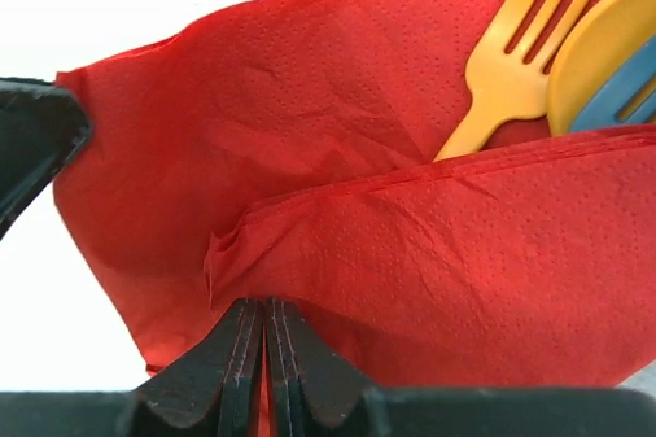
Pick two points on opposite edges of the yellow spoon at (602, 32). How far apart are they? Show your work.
Real size ≈ 1.2 cm
Opposite edges: (585, 16), (629, 57)
Size in pixels = √((629 - 585)² + (57 - 16)²) = 60 px
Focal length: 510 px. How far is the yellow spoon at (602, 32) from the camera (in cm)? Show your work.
Distance = focal length · real size / size in pixels = 510 · 1.2 / 60 = 10.2 cm
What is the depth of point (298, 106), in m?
0.13
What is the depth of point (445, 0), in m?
0.12
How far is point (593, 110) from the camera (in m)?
0.10
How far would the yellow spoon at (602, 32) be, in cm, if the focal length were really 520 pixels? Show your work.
Distance = focal length · real size / size in pixels = 520 · 1.2 / 60 = 10.4 cm
